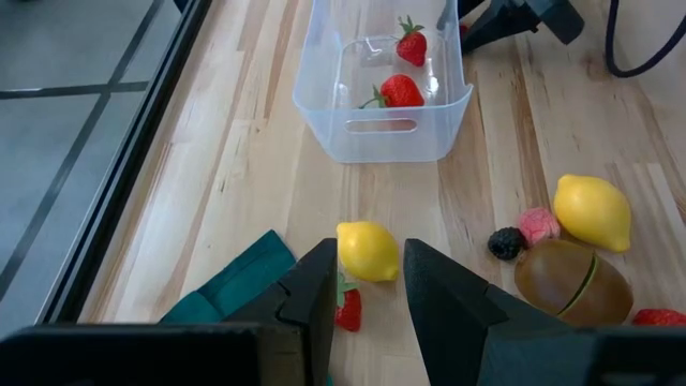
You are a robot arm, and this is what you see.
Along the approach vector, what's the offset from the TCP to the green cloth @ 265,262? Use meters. 0.168 meters
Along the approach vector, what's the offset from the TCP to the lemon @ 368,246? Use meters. 0.136 meters
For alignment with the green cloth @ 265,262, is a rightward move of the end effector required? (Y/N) N
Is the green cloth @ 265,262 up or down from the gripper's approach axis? down
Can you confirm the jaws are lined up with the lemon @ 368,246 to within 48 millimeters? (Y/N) N
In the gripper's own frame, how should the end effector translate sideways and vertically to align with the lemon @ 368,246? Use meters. 0.006 meters to the right and 0.069 meters down
